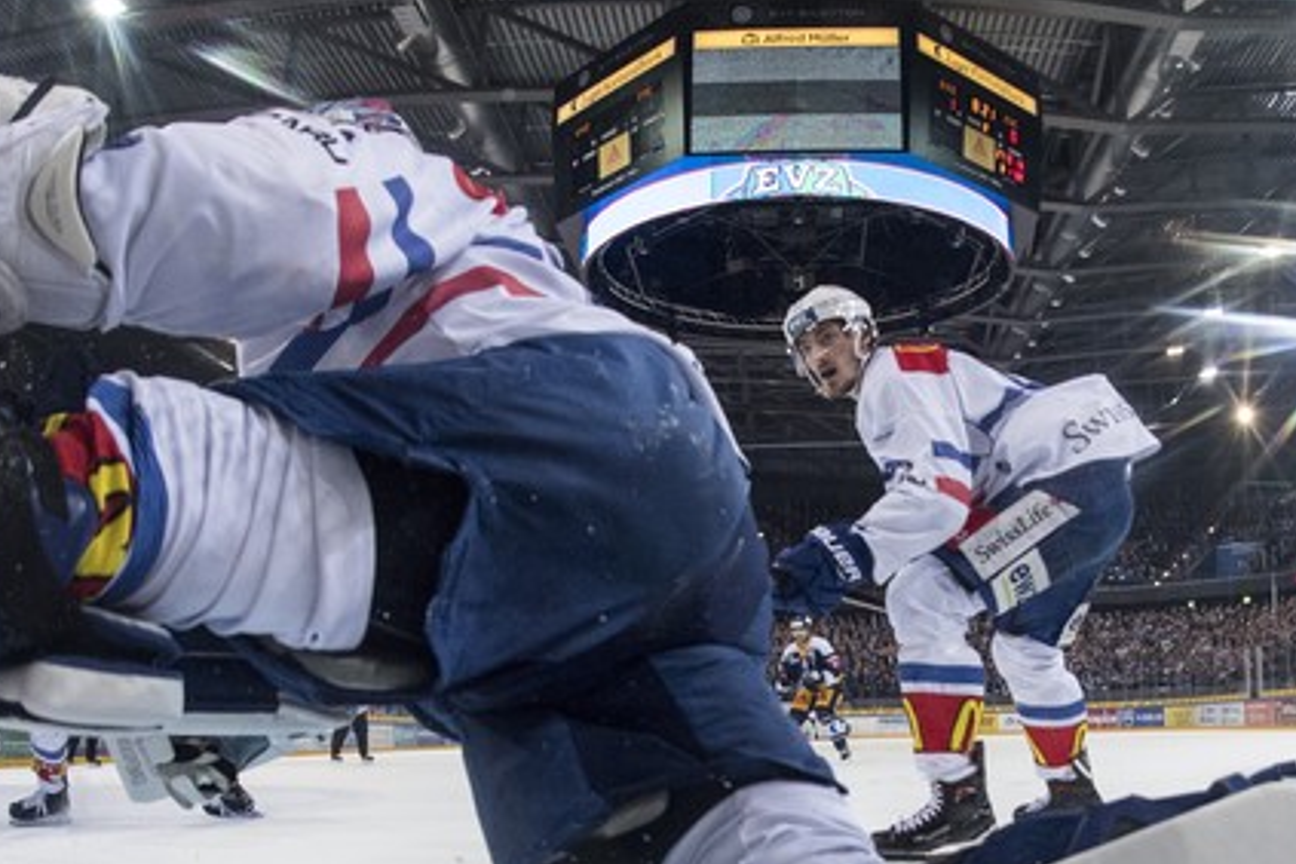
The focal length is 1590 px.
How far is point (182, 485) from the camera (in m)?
1.458
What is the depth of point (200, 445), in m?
1.480
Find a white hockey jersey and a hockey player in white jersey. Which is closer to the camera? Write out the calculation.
White hockey jersey: at (332, 261), depth ≈ 157.3 cm
Hockey player in white jersey: at (966, 543), depth ≈ 476.3 cm
Depths: 157.3 < 476.3
Closer: white hockey jersey
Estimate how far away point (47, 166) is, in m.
1.428
